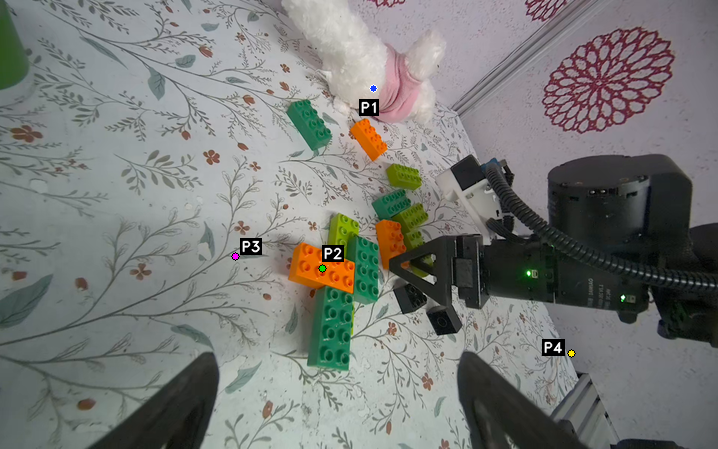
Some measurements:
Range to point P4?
I'd say 58.9 cm.

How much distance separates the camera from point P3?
23.8 cm, roughly.

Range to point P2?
Around 24.1 cm.

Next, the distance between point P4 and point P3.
Somewhere around 77.6 cm.

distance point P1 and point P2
It's about 28.6 cm.

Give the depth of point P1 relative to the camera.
It's about 38.9 cm away.

